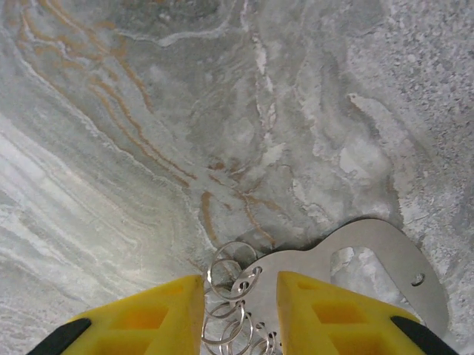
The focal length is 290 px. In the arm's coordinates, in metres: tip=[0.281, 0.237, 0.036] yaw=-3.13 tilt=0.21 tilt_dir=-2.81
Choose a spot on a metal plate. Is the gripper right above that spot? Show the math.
Metal plate: pixel (404, 262)
Where the gripper would land: (229, 247)
Offset right in the image ≈ 0.085 m
Offset up in the image ≈ -0.022 m
Image right, in the arm's axes = (cos(yaw), sin(yaw)) = (cos(-3.13), sin(-3.13)) = (-1.000, -0.012)
Image up, in the arm's axes = (-sin(yaw), cos(yaw)) = (0.012, -1.000)
Move = offset right × image right + offset up × image up = 0.085 × (-1.000, -0.012) + (-0.022) × (0.012, -1.000) = (-0.085, 0.021) m
Target = tip + move = (0.281, 0.237) + (-0.085, 0.021) = (0.196, 0.258) m
Distance to move = √((-0.085)² + 0.021²) = 0.088 m
Lined up (within 0.02 m)? 0.088 ≥ 0.02, so no
